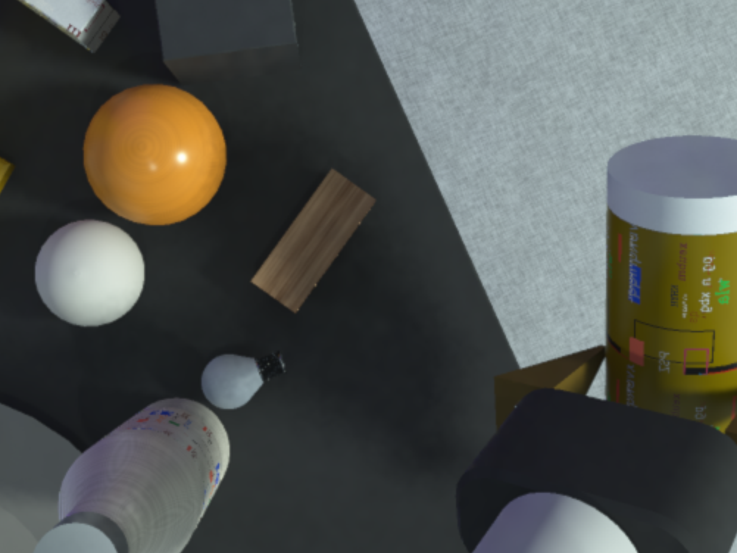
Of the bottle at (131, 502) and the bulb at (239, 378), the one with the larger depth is the bulb.
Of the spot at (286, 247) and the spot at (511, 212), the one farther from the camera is the spot at (511, 212).
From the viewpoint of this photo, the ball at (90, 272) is 531 mm away.
